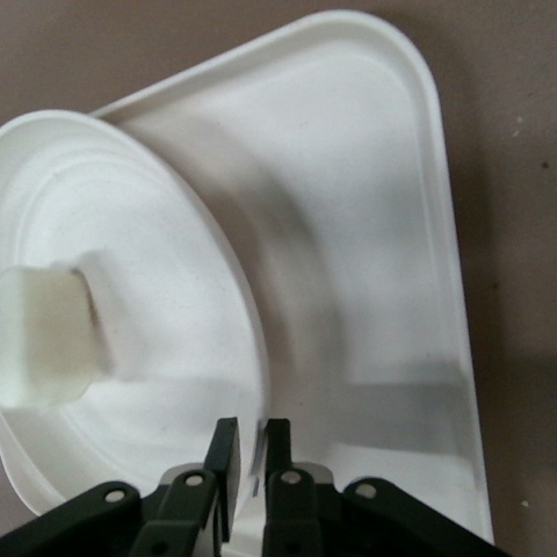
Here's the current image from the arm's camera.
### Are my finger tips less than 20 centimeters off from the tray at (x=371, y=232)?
yes

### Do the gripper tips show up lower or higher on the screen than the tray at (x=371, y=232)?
lower

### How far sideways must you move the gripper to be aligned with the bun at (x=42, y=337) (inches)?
left by 3.6 inches

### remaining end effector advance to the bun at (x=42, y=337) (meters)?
~0.033 meters

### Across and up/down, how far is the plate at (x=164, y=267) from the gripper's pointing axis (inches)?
left by 1.4 inches, up by 2.5 inches

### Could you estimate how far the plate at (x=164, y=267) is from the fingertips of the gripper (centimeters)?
~7.6 centimeters

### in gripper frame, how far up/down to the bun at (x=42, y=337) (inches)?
up by 1.3 inches

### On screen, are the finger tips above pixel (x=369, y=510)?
yes

